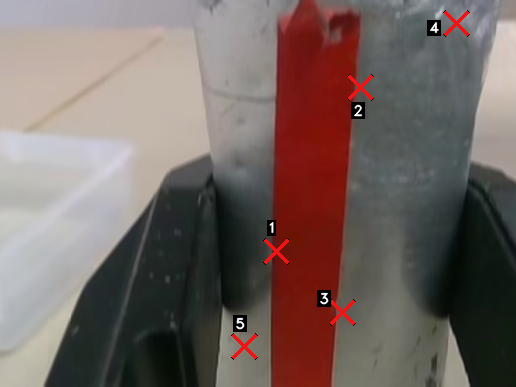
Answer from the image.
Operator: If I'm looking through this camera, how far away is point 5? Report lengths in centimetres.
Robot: The depth is 9.5 cm.
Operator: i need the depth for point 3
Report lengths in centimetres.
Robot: 8.1 cm, roughly.
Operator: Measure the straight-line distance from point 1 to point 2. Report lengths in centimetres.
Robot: Around 2.4 cm, point to point.
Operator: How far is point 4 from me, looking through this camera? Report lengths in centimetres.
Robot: About 6.4 cm.
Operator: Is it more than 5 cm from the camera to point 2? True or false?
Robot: True.
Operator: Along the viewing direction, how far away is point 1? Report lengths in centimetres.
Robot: It's roughly 7.4 cm from the lens.
